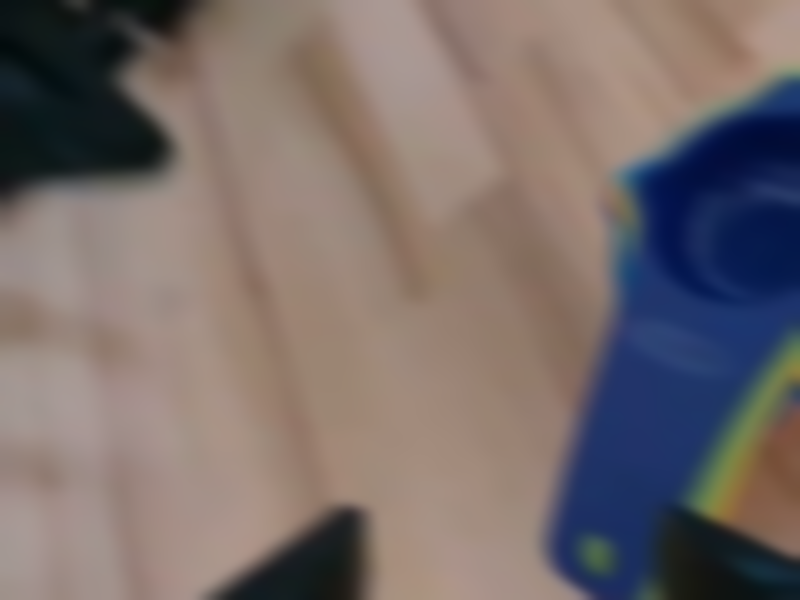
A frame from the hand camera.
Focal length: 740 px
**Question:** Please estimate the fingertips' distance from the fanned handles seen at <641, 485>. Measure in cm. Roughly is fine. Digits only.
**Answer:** 8

